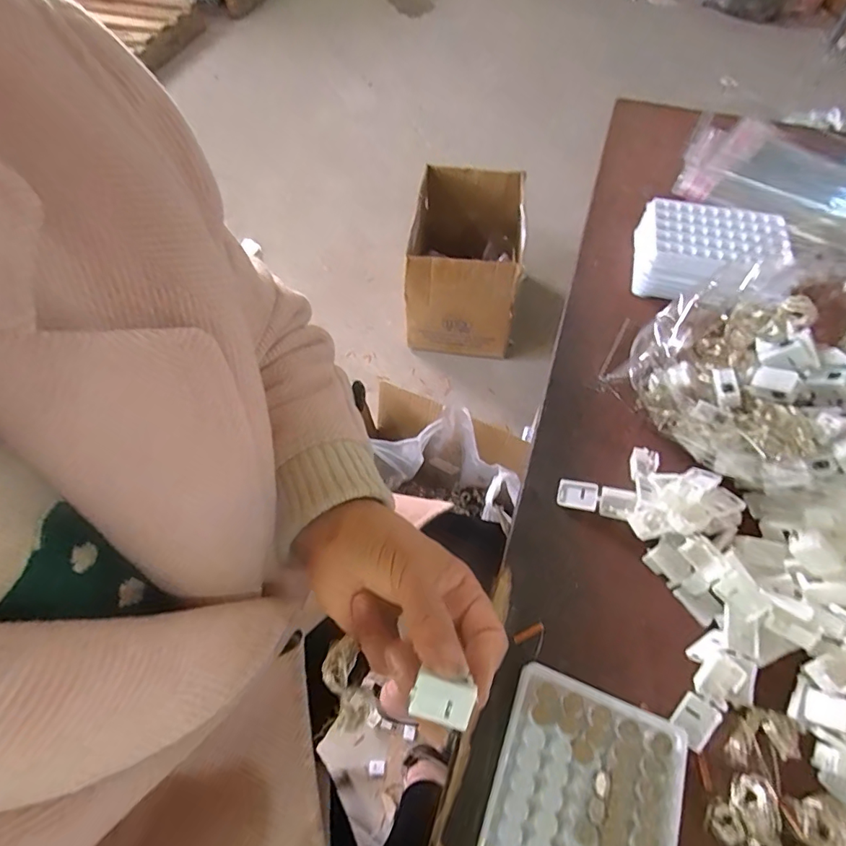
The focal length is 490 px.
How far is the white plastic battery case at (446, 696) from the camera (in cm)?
21.6
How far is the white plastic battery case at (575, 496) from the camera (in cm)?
36.1
